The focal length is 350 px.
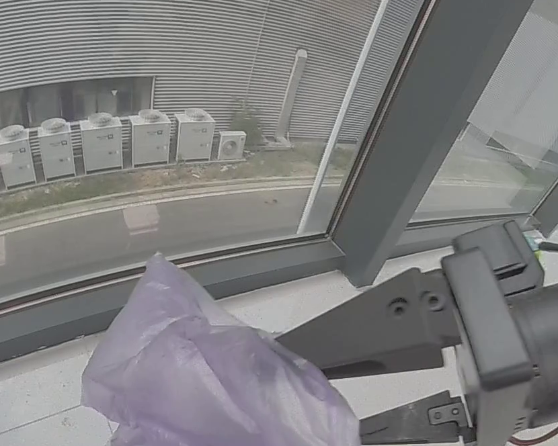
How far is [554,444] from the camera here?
59.1 cm

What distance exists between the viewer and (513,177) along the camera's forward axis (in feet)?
4.203

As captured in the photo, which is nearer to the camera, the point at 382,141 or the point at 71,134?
the point at 71,134

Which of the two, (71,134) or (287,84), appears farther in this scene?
(287,84)

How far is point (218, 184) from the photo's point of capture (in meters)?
0.675

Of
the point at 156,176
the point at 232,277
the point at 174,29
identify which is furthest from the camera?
the point at 232,277

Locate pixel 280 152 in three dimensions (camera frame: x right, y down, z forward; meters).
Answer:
(0.001, -0.137, 0.703)

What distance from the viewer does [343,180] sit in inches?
32.85

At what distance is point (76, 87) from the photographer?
1.495 ft

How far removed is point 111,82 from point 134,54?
0.049 metres

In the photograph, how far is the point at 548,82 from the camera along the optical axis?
978mm

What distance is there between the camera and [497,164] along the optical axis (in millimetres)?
1155

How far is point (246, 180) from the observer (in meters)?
0.703

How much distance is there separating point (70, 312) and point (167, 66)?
0.444 m

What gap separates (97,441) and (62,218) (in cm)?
36.4

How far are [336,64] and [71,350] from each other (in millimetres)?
708

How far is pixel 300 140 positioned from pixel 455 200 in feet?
2.394

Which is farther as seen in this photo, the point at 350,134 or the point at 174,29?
the point at 350,134

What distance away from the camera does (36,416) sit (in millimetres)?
464

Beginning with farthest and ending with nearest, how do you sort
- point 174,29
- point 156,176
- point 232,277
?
point 232,277 > point 156,176 > point 174,29

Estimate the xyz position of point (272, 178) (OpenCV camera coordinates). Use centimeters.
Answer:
(-1.3, -9.1, 73.2)

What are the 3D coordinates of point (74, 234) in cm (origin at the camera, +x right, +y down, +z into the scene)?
(-34.8, 0.3, 57.1)

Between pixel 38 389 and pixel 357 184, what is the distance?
2.546ft
